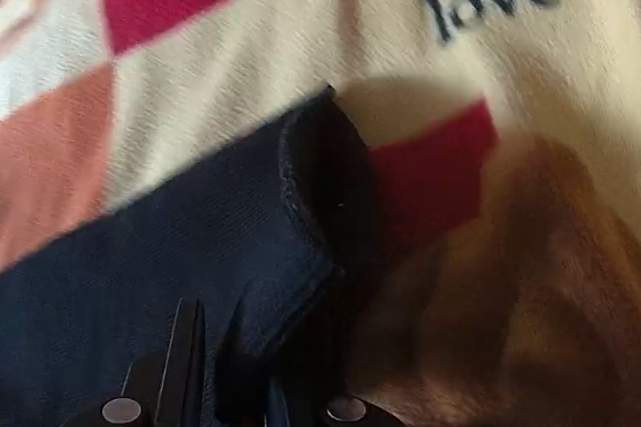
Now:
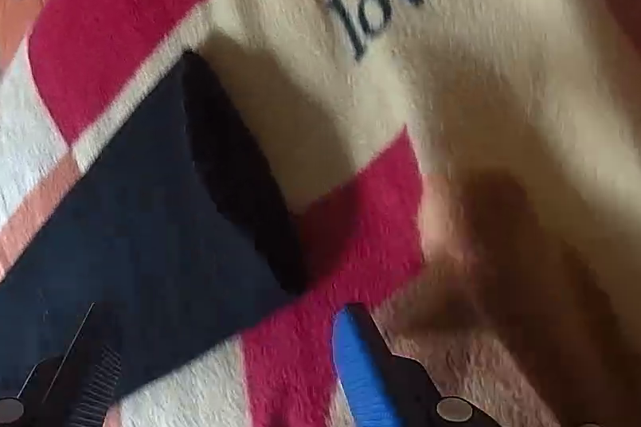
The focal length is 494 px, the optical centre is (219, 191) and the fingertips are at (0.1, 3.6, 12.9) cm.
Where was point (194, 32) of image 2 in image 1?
out of view
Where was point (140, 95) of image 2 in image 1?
[210, 25]
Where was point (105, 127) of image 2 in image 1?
[159, 47]
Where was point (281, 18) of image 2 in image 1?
out of view
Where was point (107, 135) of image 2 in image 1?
[158, 54]
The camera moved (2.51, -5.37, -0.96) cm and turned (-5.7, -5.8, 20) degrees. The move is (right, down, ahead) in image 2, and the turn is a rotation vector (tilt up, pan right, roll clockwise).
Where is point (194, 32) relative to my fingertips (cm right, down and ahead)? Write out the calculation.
Match in image 1: out of view, so can't triangulate
Depth: about 20.7 cm
Right of the camera: about -1.1 cm
Down from the camera: about -6.9 cm
From the fingertips = (right, down, depth) - fingertips = (-1.1, -6.9, 20.7) - (0.1, 3.6, 12.9) = (-1.2, -10.5, 7.8) cm
Between the fingers? no
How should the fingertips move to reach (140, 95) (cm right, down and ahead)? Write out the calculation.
Match in image 1: (210, 25)
Lens distortion: small
With the camera's turn undone = (210, 25) rotated by (5.7, 5.8, -20) degrees = (193, -25)
Parallax in y = -25 - 95 = -120 px
Pixels from centre = -25 - 191 = -216 px
Depth = (focal length * move down - pixels from centre * move ahead) / parallax = (494 * (-5.37) - (-216) * (-0.96)) / (-120) = (-2652.78 - 207.36) / (-120) = -2860.14 / (-120) = 23.8 cm
Right of the camera = (x - centre x) * depth / focal length = (140 - 219) * 23.8 / 494 = -3.8 cm
Down from the camera = (y - centre y) * depth / focal length = (95 - 191) * 23.8 / 494 = -4.6 cm
From the fingertips = (right, down, depth) - fingertips = (-3.8, -4.6, 23.8) - (0.1, 3.6, 12.9) = (-3.9, -8.2, 10.9) cm
Between the fingers? no
